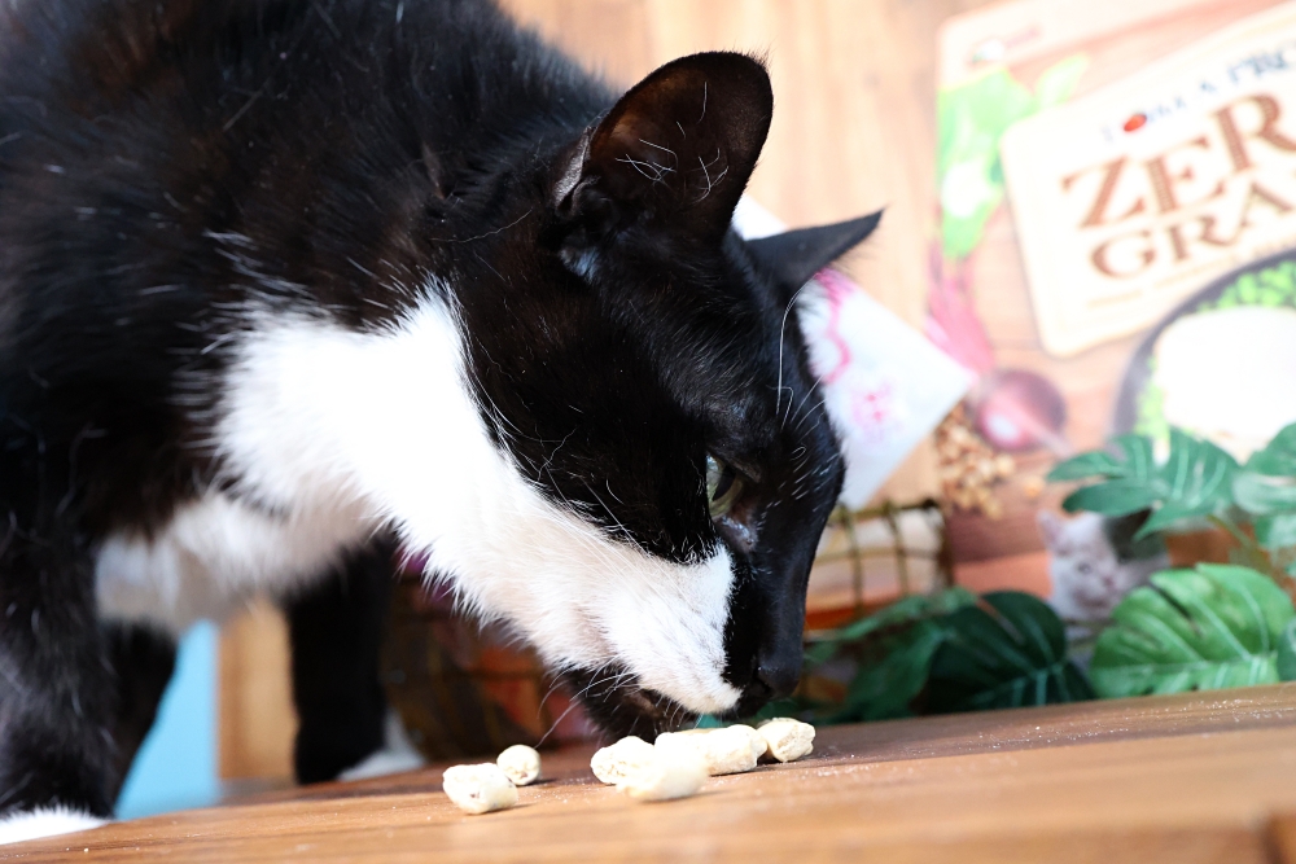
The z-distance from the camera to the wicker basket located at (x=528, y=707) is 53.6 centimeters.
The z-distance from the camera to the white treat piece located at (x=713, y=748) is 33.1 centimeters.
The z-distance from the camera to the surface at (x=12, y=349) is 39.4 centimeters.
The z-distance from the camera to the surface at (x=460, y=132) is 40.6 centimeters.
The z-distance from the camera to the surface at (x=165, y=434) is 41.3 centimeters.
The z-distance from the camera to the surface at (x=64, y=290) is 39.5 centimeters.
